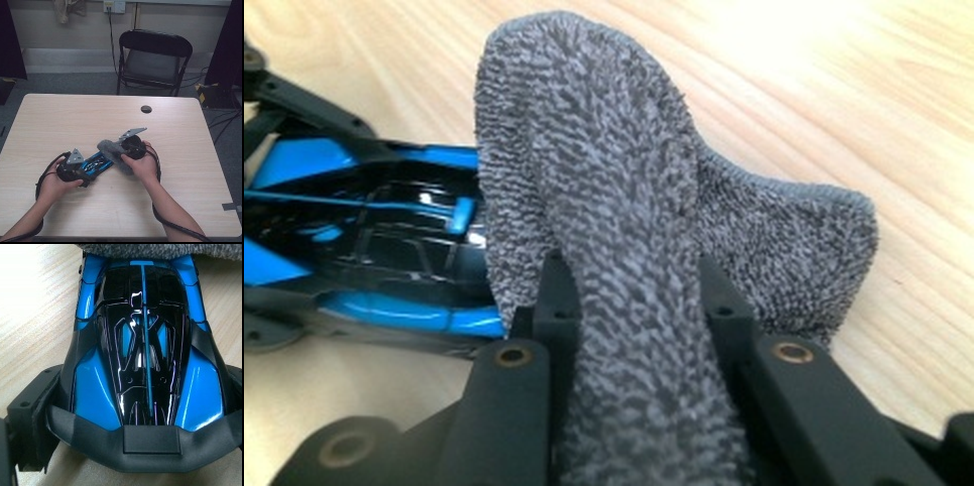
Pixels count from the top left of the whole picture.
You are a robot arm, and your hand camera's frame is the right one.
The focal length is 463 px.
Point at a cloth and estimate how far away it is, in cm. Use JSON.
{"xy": [611, 213], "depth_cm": 7.5}
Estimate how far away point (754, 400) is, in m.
0.06
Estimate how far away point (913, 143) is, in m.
0.17
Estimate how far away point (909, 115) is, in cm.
17.1
